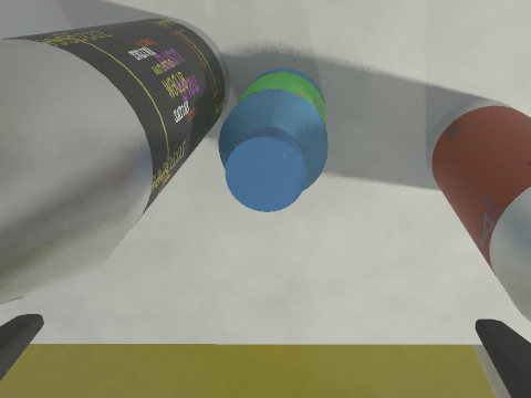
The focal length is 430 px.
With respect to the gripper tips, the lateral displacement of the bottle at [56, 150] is 0.04 m left.
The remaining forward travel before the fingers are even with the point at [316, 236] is 0.18 m.
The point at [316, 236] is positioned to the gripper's right.
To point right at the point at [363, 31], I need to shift 0.04 m right and 0.06 m up.
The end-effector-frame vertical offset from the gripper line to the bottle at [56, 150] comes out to 0.04 m up.
